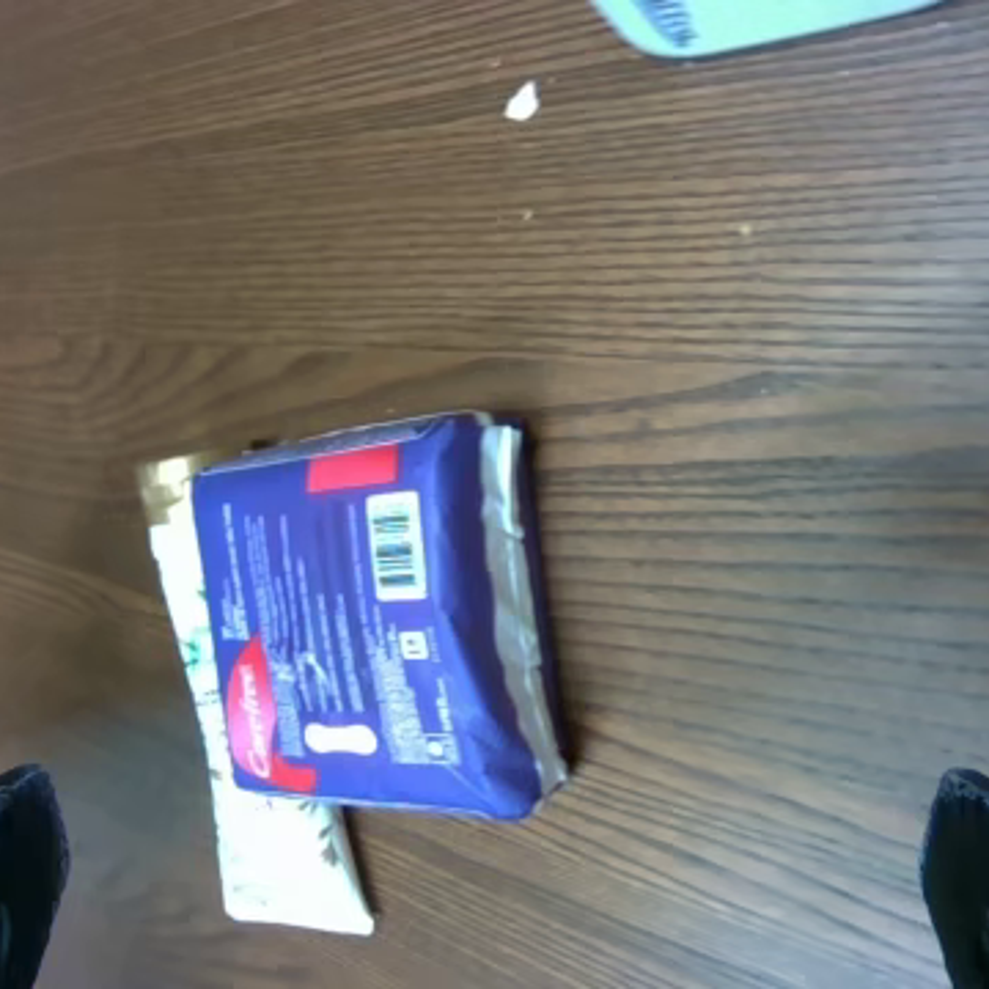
Relative to my fingertips, how far to the side is the packet at (287, 864)? Report lengths in mm. Roughly is fine. Answer: My estimate is 85 mm left.
What distance along the pointing axis separates the jaws from the packet at (287, 864)? Report lengths in mm. Roughly is fine. Answer: About 198 mm.
vertical distance from gripper axis to the packet at (287, 864) (end-effector frame)? Report lengths in mm. Roughly is fine. Answer: 223 mm down in the tool frame.
